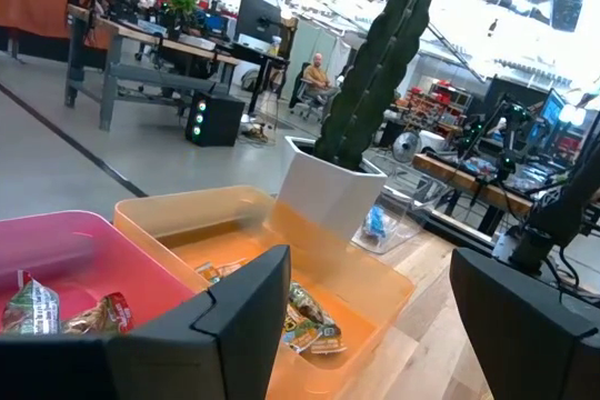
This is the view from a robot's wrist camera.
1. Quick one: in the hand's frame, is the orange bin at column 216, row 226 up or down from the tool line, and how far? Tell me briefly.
Go 5.0 inches down.
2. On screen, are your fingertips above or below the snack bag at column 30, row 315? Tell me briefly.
The fingertips appear above the snack bag at column 30, row 315 in the image.
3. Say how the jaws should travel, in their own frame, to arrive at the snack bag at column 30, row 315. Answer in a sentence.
The gripper should go 8.4 inches left, 3.5 inches down and 3.7 inches forward.
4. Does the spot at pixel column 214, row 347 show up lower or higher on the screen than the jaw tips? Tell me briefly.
In the photo, the spot at pixel column 214, row 347 appears lower than the jaw tips.
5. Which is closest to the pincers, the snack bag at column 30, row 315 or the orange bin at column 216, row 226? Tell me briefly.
Nearer: the snack bag
